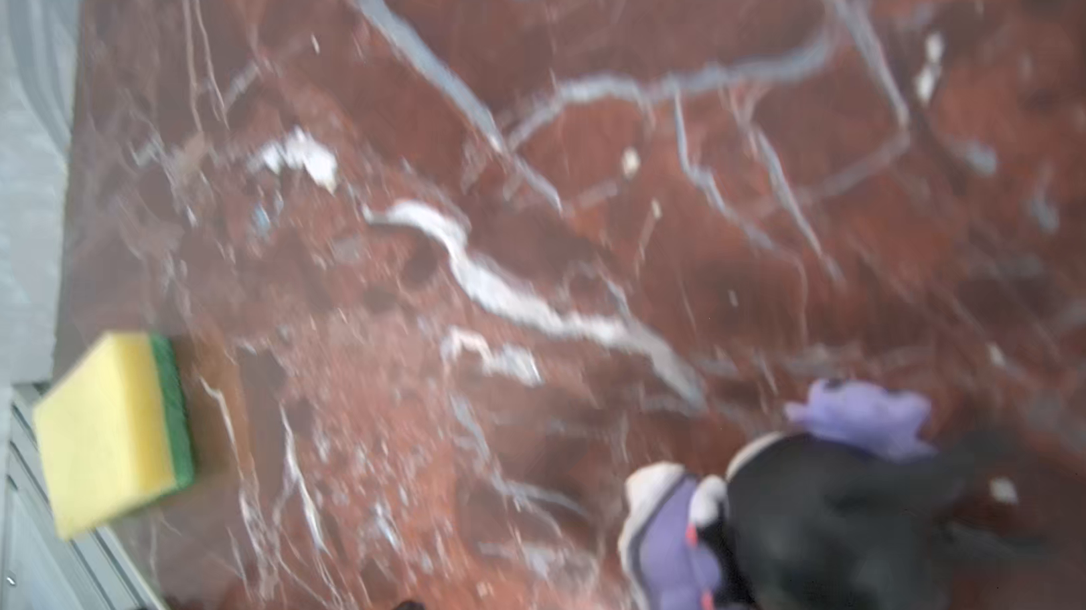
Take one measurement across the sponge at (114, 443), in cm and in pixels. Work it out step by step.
Real size ≈ 7.3 cm
Opposite edges: (94, 345), (129, 510)
Size in pixels = sqrt((129 - 94)^2 + (510 - 345)^2) = 169 px
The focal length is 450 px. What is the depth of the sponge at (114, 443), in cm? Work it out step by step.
Distance = focal length * real size / size in pixels = 450 * 7.3 / 169 = 19.4 cm
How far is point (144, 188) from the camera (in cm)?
22.4
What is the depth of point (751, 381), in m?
0.101
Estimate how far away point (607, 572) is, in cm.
12.0
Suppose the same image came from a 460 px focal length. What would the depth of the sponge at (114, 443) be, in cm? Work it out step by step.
Distance = focal length * real size / size in pixels = 460 * 7.3 / 169 = 19.9 cm
